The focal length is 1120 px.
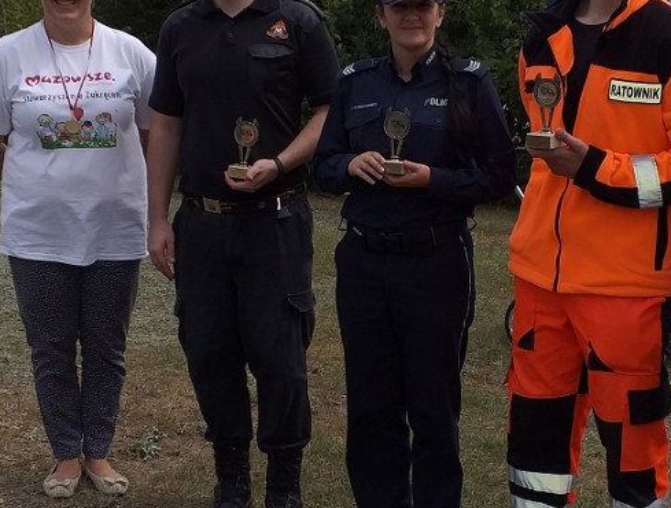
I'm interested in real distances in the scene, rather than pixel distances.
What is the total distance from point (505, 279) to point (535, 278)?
19.7 feet

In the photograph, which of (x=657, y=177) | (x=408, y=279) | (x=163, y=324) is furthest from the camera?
(x=163, y=324)

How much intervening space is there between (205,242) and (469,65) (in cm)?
119

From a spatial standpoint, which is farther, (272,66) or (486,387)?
(486,387)

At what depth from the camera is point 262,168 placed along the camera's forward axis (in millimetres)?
3938

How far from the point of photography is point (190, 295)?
4.24 metres

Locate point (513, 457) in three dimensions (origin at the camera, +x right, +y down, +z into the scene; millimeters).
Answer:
(574, 656, 3574)

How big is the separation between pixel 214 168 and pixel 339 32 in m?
10.5

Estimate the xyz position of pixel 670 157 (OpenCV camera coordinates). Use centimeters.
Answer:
(95, -27, 312)

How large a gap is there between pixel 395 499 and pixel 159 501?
1228 mm

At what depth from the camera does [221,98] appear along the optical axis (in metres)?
4.09

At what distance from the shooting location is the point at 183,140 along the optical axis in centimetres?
423

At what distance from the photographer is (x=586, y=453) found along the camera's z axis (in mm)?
5304

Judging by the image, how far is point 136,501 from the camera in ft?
15.5

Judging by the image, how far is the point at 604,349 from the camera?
3.23 m

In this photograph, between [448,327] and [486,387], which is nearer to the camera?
[448,327]

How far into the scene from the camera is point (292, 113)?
4.19 m

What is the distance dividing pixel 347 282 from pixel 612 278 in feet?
3.15

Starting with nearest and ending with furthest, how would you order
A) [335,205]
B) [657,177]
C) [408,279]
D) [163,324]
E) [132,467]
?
[657,177] → [408,279] → [132,467] → [163,324] → [335,205]

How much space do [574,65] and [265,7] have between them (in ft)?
4.21

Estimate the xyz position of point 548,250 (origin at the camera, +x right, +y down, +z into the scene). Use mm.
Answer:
(642, -10, 3345)

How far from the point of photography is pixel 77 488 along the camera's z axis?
15.8 feet

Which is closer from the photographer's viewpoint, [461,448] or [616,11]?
[616,11]
